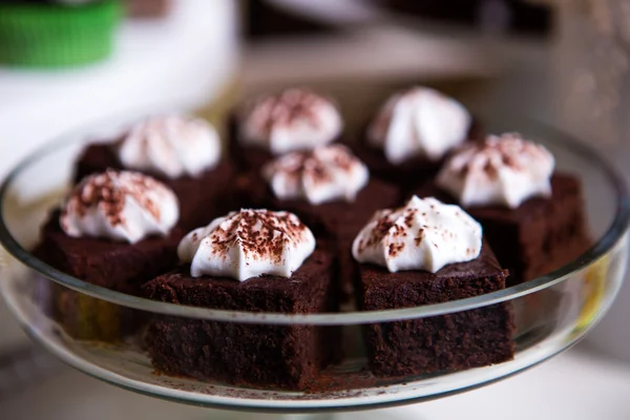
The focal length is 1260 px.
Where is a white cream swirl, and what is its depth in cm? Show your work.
Position in the image: (248, 246)
Edge pixels: (177, 252), (314, 238)
Size in the image = sqrt((314 - 177)**2 + (252 - 238)**2) = 138 px
Actual size ~ 4.4 cm
Depth = focal length * actual size / size in the image = 1260 * 4.4 / 138 = 40.2 cm
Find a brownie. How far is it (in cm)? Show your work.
Position in the image: (246, 340)
Edge pixels: (147, 332), (336, 328)
Size in the image = sqrt((336 - 147)**2 + (332 - 328)**2) = 189 px
Actual size ~ 5.8 cm
Depth = focal length * actual size / size in the image = 1260 * 5.8 / 189 = 38.7 cm
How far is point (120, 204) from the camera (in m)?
0.434
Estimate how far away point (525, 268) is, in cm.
43.8
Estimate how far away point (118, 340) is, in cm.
39.6
